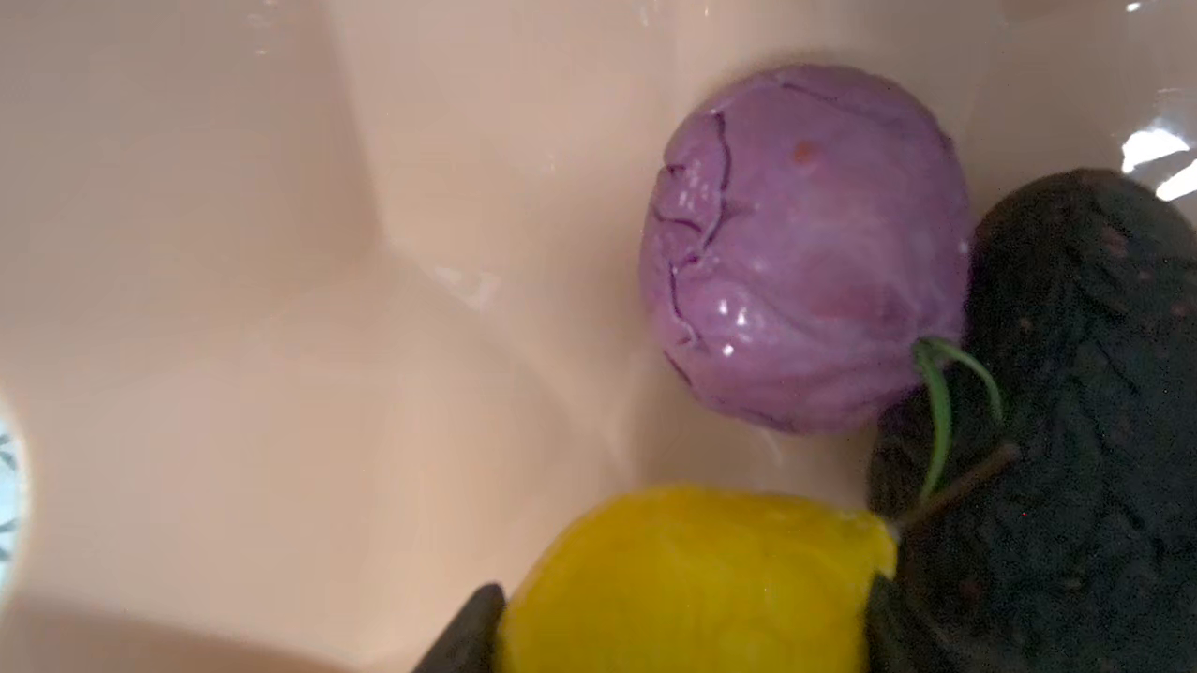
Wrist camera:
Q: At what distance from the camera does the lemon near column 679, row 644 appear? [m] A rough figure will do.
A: 0.07 m.
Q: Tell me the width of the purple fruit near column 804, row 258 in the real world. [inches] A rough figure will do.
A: 2 in.
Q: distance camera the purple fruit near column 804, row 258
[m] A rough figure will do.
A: 0.09 m.
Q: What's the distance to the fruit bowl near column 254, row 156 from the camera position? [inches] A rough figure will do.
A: 4 in.
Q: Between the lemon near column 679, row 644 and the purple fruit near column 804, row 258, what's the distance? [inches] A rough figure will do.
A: 2 in.
